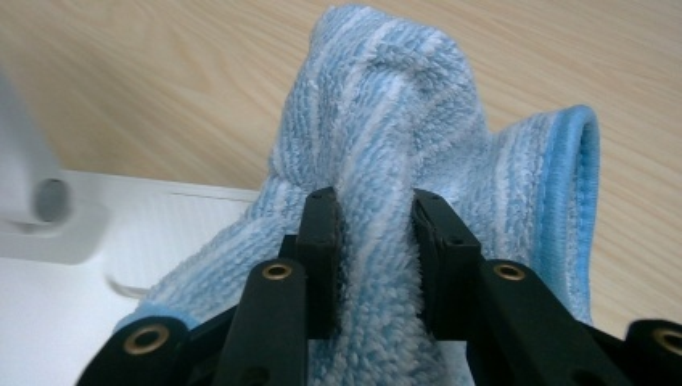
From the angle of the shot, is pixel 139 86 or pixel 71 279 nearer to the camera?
pixel 71 279

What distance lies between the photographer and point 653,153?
0.187 metres

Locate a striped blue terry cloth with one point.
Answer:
(401, 121)

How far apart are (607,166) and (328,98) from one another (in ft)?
0.541

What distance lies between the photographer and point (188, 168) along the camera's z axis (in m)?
0.164

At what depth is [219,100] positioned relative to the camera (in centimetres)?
18.9

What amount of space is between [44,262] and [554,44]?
311 mm

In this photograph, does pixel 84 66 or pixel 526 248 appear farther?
pixel 84 66

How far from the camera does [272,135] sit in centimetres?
17.7

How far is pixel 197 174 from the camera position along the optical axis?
0.162 m

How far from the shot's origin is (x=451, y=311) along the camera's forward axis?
73 millimetres

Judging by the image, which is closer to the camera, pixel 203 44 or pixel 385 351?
pixel 385 351

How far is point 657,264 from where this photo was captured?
15.0cm

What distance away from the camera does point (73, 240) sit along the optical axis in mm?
140

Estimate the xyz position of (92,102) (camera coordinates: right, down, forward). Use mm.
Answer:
(-131, -48, 183)

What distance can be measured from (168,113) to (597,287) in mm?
215

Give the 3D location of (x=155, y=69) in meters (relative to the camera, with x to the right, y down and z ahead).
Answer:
(-0.107, -0.071, 0.200)

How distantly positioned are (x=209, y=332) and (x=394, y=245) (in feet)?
0.143
